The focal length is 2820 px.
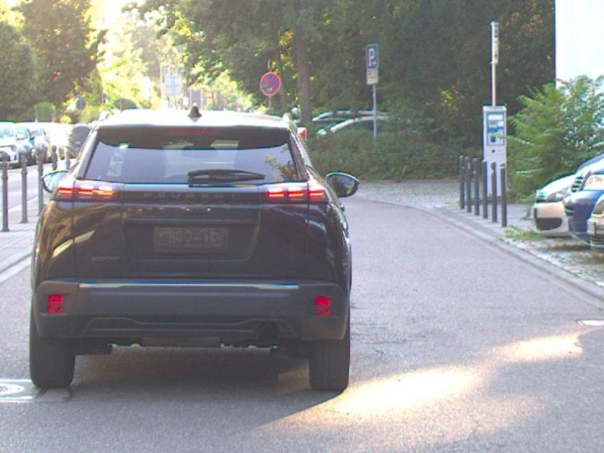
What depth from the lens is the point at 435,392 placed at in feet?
52.0

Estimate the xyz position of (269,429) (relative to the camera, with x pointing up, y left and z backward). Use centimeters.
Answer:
(-99, 16, -1386)

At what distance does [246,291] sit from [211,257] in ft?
0.99

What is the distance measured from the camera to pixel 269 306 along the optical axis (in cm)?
1443

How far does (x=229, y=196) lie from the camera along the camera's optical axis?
14562mm

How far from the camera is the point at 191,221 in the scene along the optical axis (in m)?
14.5

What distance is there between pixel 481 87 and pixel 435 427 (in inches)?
2200

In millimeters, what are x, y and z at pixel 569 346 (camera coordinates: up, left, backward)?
(-811, -1826, -19215)

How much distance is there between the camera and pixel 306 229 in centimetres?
1451

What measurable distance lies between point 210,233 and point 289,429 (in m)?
1.23

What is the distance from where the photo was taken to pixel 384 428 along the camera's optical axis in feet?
45.8

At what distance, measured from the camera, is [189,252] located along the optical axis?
14590mm

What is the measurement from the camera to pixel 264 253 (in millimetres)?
14374

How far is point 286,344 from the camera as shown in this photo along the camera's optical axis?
15.0m

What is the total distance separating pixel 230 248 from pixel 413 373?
8.99 ft

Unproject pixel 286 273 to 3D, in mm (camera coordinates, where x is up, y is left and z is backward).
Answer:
(-239, 81, -14443)

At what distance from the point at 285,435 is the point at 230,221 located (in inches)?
44.4
